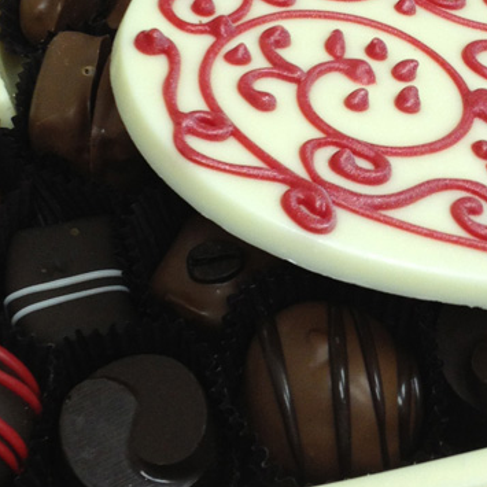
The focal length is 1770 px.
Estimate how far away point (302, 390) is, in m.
0.279
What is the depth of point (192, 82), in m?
0.287
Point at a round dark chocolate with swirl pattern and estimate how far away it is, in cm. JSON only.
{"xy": [331, 393], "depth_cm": 27.8}
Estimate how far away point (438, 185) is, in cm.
27.8
